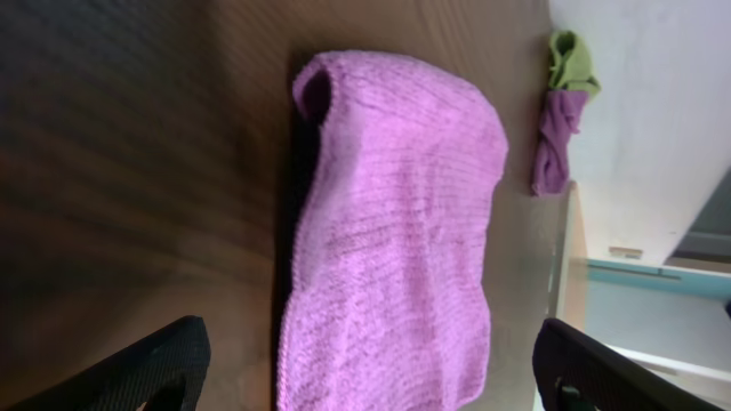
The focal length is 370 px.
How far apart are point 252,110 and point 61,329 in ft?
0.286

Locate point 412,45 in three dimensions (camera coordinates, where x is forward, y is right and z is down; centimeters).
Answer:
(23.4, 2.8, -10.2)

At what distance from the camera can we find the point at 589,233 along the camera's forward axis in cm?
176.8

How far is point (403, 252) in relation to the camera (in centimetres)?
23.7

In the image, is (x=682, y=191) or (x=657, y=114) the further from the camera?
(x=682, y=191)

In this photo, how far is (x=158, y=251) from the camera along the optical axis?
0.112 m

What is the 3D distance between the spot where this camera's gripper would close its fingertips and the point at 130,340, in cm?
7.0

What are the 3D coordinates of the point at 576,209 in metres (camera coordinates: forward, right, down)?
(1.358, 0.766, 0.011)

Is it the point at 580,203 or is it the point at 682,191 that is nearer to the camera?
the point at 682,191

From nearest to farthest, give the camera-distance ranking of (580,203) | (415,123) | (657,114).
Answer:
1. (415,123)
2. (657,114)
3. (580,203)

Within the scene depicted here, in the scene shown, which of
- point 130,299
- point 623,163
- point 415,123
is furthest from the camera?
point 623,163

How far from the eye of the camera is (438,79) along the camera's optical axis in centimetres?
19.6

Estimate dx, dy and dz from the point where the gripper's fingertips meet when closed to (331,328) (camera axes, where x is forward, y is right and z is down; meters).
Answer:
(0.082, -0.016, 0.024)

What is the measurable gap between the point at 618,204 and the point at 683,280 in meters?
1.371

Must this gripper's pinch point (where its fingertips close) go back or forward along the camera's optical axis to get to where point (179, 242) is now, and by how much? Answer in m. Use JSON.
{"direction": "forward", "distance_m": 0.022}

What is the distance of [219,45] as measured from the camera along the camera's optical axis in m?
0.123

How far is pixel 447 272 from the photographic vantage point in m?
0.302

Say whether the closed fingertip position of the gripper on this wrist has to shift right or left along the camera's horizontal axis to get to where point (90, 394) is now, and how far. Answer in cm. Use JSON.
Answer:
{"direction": "left", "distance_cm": 4.3}

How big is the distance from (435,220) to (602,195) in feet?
4.309

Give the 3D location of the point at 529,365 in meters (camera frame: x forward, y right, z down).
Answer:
(0.743, 0.325, 0.321)

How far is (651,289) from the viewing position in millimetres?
2752

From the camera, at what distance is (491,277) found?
0.440 metres

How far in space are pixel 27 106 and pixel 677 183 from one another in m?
1.451

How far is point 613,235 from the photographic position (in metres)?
1.722

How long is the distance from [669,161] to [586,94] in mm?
575

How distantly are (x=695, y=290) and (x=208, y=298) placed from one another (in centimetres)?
330.6

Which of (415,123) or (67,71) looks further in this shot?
(415,123)
